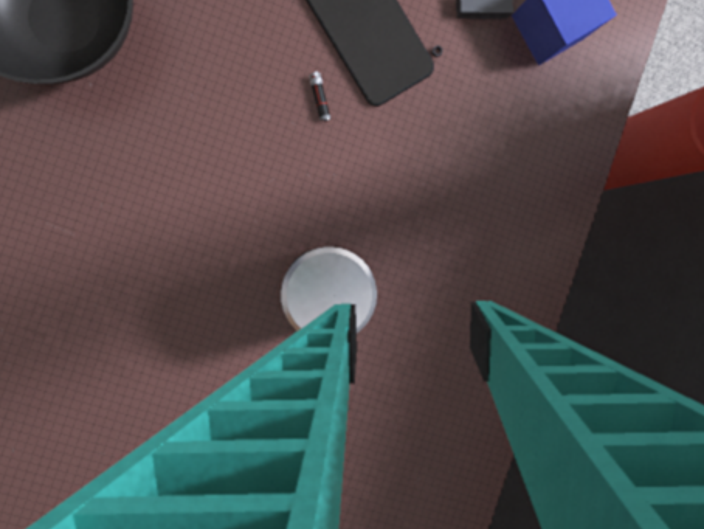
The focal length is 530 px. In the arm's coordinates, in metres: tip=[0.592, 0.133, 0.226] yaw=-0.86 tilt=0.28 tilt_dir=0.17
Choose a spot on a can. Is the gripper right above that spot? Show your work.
Can: pixel (327, 286)
Going straight down, the gripper lands at: (339, 277)
Error right in the image ≈ -0.009 m
Error up in the image ≈ -0.006 m
Image right, in the arm's axes = (cos(yaw), sin(yaw)) = (cos(-0.86), sin(-0.86)) = (0.652, -0.758)
Image up, in the arm's axes = (-sin(yaw), cos(yaw)) = (0.758, 0.652)
Move = error right × image right + error up × image up = -0.009 × (0.652, -0.758) + (-0.006) × (0.758, 0.652) = (-0.010, 0.003) m
Goal = tip + move = (0.592, 0.133) + (-0.010, 0.003) = (0.582, 0.136) m
Length of the move = √((-0.010)² + 0.003²) = 0.010 m
Lined up (within 0.02 m)? 0.010 < 0.02, so yes
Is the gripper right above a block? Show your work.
Block: pixel (563, 13)
Going straight down, the gripper lands at: (339, 277)
Error right in the image ≈ 0.214 m
Error up in the image ≈ 0.234 m
Image right, in the arm's axes = (cos(yaw), sin(yaw)) = (cos(-0.86), sin(-0.86)) = (0.652, -0.758)
Image up, in the arm's axes = (-sin(yaw), cos(yaw)) = (0.758, 0.652)
Move = error right × image right + error up × image up = 0.214 × (0.652, -0.758) + 0.234 × (0.758, 0.652) = (0.317, -0.010) m
Goal = tip + move = (0.592, 0.133) + (0.317, -0.010) = (0.909, 0.123) m
Length of the move = √(0.317² + (-0.010)²) = 0.317 m
Lined up (within 0.02 m)? 0.317 ≥ 0.02, so no
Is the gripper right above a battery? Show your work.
Battery: pixel (320, 96)
Going straight down, the gripper lands at: (339, 277)
Error right in the image ≈ -0.007 m
Error up in the image ≈ 0.166 m
Image right, in the arm's axes = (cos(yaw), sin(yaw)) = (cos(-0.86), sin(-0.86)) = (0.652, -0.758)
Image up, in the arm's axes = (-sin(yaw), cos(yaw)) = (0.758, 0.652)
Move = error right × image right + error up × image up = -0.007 × (0.652, -0.758) + 0.166 × (0.758, 0.652) = (0.121, 0.114) m
Goal = tip + move = (0.592, 0.133) + (0.121, 0.114) = (0.713, 0.247) m
Length of the move = √(0.121² + 0.114²) = 0.166 m
Lined up (within 0.02 m)? 0.166 ≥ 0.02, so no
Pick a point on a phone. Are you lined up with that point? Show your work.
Phone: pixel (362, 16)
Going straight down, the gripper lands at: (339, 277)
Error right in the image ≈ 0.034 m
Error up in the image ≈ 0.244 m
Image right, in the arm's axes = (cos(yaw), sin(yaw)) = (cos(-0.86), sin(-0.86)) = (0.652, -0.758)
Image up, in the arm's axes = (-sin(yaw), cos(yaw)) = (0.758, 0.652)
Move = error right × image right + error up × image up = 0.034 × (0.652, -0.758) + 0.244 × (0.758, 0.652) = (0.207, 0.133) m
Goal = tip + move = (0.592, 0.133) + (0.207, 0.133) = (0.799, 0.266) m
Length of the move = √(0.207² + 0.133²) = 0.246 m
Lined up (within 0.02 m)? 0.246 ≥ 0.02, so no
